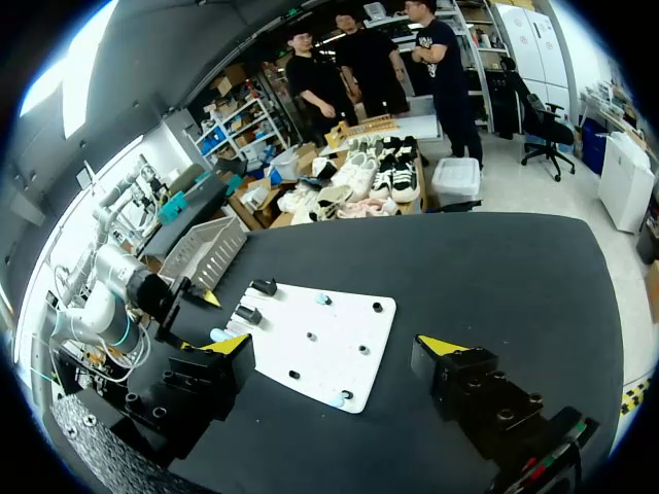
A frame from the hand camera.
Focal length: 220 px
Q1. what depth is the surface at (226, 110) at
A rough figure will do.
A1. 2.81 m

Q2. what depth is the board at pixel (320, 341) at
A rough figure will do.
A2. 0.28 m

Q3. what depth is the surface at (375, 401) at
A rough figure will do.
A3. 0.21 m

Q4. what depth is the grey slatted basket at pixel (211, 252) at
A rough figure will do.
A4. 0.49 m

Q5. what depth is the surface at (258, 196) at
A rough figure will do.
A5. 1.81 m

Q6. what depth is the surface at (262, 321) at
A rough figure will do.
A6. 0.35 m

